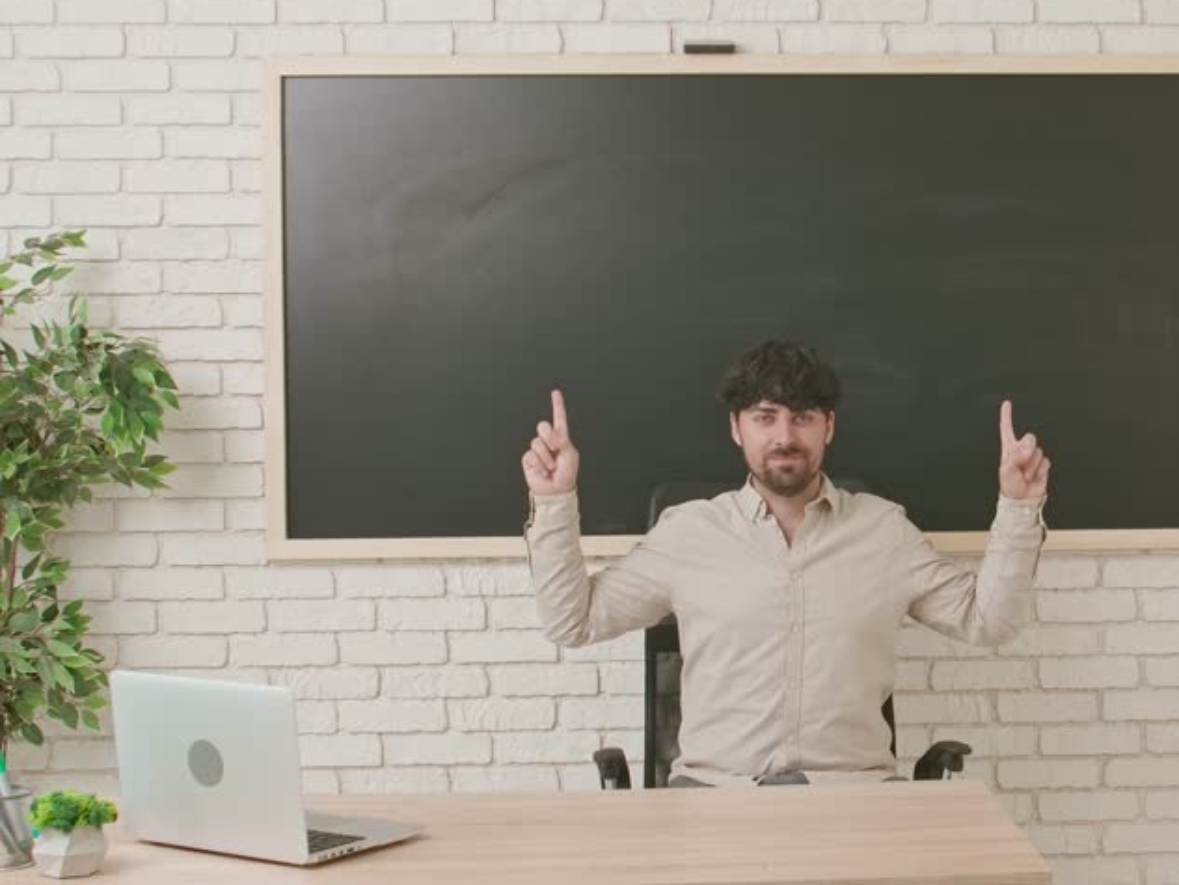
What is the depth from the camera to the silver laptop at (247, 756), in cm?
201.4
